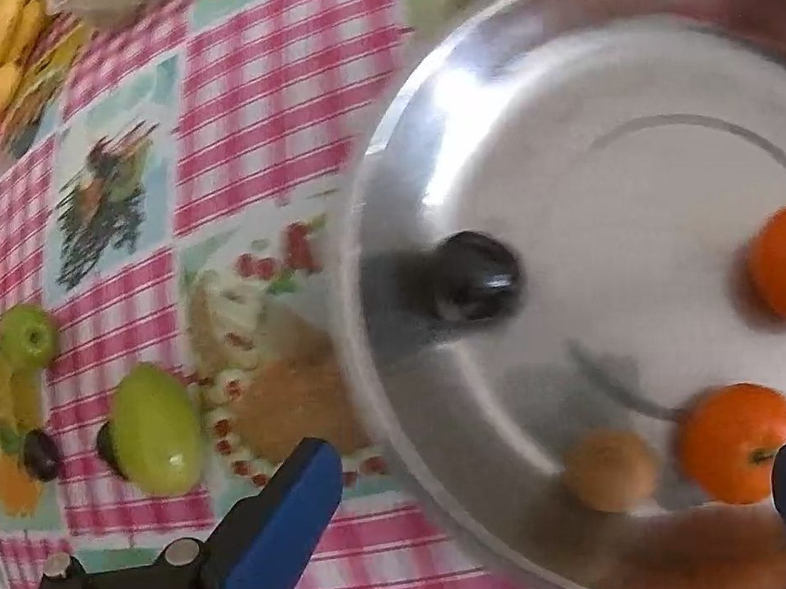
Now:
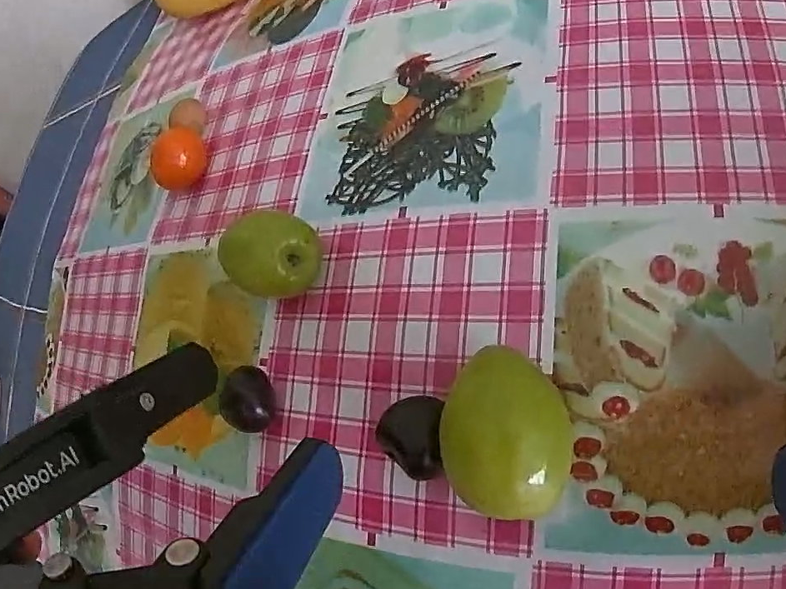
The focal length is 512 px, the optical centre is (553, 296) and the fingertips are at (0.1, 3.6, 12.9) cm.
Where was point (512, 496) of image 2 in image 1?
[163, 482]
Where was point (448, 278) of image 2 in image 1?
[126, 319]
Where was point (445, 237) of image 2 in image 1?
[120, 288]
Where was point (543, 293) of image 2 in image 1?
[177, 311]
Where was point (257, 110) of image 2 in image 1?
[14, 219]
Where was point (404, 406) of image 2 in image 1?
[103, 430]
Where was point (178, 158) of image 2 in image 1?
out of view
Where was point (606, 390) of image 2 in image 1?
[225, 377]
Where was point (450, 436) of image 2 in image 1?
[119, 446]
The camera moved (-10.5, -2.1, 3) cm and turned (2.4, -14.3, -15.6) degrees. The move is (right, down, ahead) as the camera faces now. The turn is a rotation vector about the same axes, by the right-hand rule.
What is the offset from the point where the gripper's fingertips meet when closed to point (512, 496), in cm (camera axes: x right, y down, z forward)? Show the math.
Match in image 1: (163, 482)
Lens distortion: too large to triangulate
Estimated depth: about 13.1 cm
Right of the camera: about -1.1 cm
Down from the camera: about 5.4 cm
From the fingertips = (right, down, depth) - fingertips = (-1.1, 5.4, 13.1) - (0.1, 3.6, 12.9) = (-1.2, 1.8, 0.2) cm
Between the fingers? maybe
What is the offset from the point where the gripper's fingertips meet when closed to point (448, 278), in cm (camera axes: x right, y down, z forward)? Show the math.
Match in image 1: (126, 319)
Lens distortion: too large to triangulate
Estimated depth: about 18.7 cm
Right of the camera = (x - centre x) * depth / focal length = (448 - 553) * 18.7 / 512 = -3.8 cm
Down from the camera = (y - centre y) * depth / focal length = (278 - 296) * 18.7 / 512 = -0.7 cm
From the fingertips = (right, down, depth) - fingertips = (-3.8, -0.7, 18.7) - (0.1, 3.6, 12.9) = (-3.9, -4.3, 5.8) cm
Between the fingers? no
